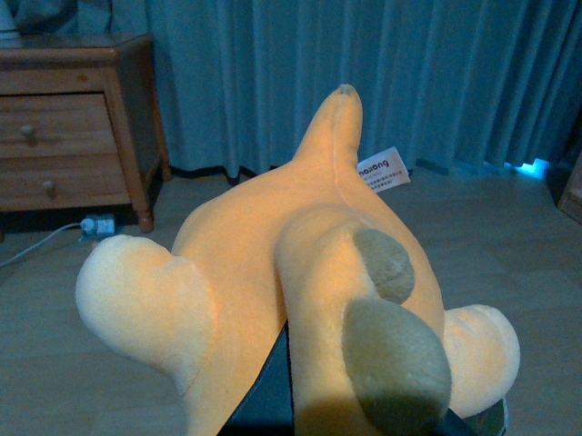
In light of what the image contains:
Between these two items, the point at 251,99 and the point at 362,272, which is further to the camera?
the point at 251,99

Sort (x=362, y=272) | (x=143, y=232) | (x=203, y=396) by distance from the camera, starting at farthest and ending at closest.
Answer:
(x=143, y=232), (x=203, y=396), (x=362, y=272)

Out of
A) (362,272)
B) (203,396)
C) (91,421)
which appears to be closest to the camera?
(362,272)

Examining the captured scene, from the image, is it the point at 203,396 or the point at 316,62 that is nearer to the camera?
the point at 203,396

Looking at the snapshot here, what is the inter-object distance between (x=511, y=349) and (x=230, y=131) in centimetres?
124.4

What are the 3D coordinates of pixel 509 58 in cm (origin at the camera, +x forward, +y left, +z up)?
(123.3, -75.2, 56.3)

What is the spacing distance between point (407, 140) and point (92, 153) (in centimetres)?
109.8

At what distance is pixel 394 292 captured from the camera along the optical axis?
0.070 metres

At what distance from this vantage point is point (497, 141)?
1.406m

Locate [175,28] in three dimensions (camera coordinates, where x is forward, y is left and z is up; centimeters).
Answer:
(112.0, 35.9, 60.4)

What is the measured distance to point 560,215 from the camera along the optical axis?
1084 millimetres

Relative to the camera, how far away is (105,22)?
1.086 meters

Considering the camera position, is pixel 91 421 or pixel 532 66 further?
pixel 532 66

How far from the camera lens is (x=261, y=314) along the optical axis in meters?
0.110

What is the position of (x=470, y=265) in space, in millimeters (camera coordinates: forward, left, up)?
(925, -461, -112)

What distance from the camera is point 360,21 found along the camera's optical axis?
1.208 m

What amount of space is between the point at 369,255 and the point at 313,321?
0.055 ft

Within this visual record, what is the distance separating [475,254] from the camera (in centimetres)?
95.3

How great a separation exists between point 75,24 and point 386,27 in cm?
97.3

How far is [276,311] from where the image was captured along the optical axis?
0.107 m

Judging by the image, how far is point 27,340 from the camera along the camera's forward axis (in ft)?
2.492

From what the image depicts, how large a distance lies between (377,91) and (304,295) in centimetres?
137.8

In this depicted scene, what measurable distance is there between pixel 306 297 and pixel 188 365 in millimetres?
72
